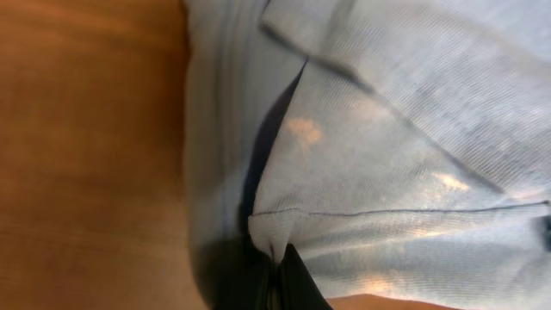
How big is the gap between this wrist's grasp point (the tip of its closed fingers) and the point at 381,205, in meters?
0.04

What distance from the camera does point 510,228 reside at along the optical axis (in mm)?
107

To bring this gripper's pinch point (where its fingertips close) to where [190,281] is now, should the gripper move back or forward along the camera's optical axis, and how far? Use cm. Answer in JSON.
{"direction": "forward", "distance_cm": 2.7}

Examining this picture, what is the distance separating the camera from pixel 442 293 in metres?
0.11

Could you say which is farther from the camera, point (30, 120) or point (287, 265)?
point (30, 120)

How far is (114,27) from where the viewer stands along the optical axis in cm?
9.5

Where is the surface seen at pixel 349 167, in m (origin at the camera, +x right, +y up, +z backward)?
(0.024, -0.004, -0.092)

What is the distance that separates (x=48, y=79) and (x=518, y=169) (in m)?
0.17

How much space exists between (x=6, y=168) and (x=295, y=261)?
11.5 centimetres

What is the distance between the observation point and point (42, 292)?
4.72 inches

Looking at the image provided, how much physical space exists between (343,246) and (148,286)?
87 mm

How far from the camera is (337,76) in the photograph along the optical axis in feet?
0.29

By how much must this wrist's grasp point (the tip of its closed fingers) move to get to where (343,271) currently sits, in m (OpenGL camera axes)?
(0.025, -0.008, -0.005)

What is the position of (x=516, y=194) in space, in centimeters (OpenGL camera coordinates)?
(8.9, -1.4, -10.3)

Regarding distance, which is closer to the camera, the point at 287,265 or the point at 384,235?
the point at 287,265

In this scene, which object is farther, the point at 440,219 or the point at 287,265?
the point at 440,219

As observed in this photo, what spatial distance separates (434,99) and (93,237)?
141 mm

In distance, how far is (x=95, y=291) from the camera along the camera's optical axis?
0.12 metres

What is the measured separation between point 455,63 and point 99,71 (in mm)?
123

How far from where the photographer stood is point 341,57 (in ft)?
0.29

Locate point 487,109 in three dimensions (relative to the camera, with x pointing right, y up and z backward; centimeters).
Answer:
(7.3, 1.6, -9.6)

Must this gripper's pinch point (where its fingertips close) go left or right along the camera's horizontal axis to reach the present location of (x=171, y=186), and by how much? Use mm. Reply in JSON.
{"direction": "left", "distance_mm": 41}

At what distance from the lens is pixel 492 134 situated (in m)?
0.10

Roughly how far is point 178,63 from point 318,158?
60 mm

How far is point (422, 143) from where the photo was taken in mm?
96
